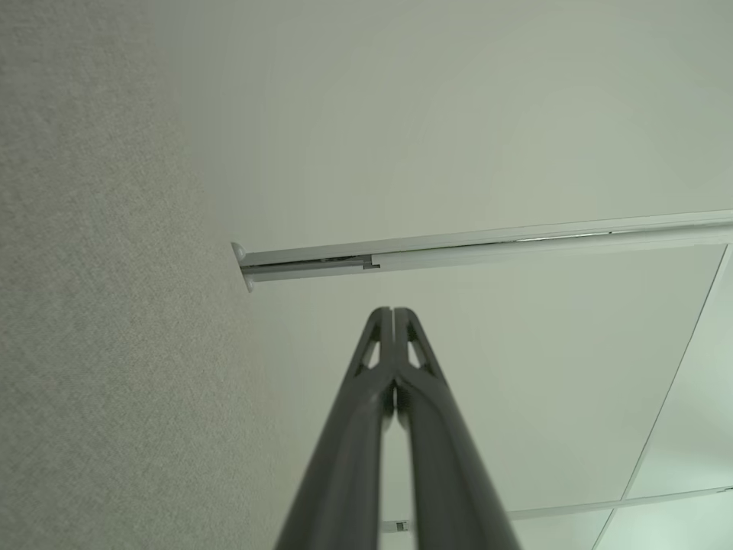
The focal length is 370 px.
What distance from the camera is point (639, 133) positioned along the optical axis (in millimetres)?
646

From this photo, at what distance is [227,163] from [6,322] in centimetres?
58.5

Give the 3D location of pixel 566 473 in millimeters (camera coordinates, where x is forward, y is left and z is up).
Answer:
(1117, -651, -646)

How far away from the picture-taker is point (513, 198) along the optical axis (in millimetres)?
711

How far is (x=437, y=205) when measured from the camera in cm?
72.0

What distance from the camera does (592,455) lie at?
3.534 ft

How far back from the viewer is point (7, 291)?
0.159 meters

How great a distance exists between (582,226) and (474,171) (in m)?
0.262

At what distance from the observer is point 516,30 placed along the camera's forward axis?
1.907ft

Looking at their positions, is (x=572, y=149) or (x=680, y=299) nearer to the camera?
(x=572, y=149)

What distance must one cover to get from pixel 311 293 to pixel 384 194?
26.6 centimetres

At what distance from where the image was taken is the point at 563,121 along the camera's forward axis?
643 mm

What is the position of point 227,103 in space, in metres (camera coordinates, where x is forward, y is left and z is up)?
(0.644, 0.228, 0.283)

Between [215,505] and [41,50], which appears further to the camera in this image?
[215,505]

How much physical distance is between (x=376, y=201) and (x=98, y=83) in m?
0.519

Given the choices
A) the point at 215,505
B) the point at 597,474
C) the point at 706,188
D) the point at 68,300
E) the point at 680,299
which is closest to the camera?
the point at 68,300

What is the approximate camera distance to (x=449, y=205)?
72.0 cm

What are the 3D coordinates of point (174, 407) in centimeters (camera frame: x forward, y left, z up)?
(25.3, 12.7, -8.8)

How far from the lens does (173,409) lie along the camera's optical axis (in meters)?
0.253

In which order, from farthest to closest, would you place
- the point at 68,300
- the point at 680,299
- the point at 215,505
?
the point at 680,299 → the point at 215,505 → the point at 68,300

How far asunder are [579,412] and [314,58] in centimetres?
107.2

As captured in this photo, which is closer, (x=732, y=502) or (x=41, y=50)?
(x=41, y=50)

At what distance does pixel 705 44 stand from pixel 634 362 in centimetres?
71.7
